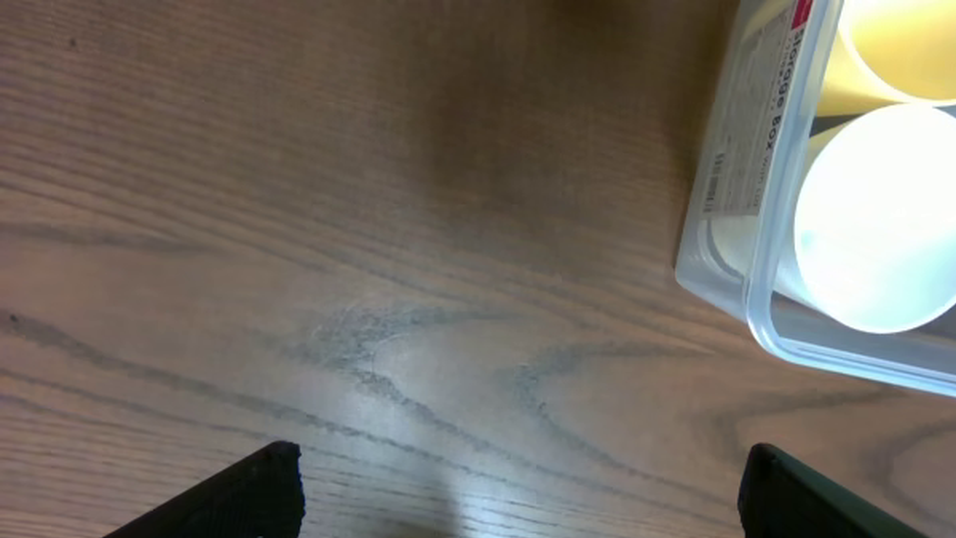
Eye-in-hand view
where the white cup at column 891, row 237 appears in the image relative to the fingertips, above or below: Above.
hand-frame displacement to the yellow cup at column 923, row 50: Right: 15 cm / up: 7 cm / forward: 14 cm.
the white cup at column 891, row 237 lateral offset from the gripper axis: Right: 14 cm.
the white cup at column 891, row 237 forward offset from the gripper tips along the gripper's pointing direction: 10 cm.
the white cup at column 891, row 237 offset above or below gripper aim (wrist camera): Up: 1 cm.
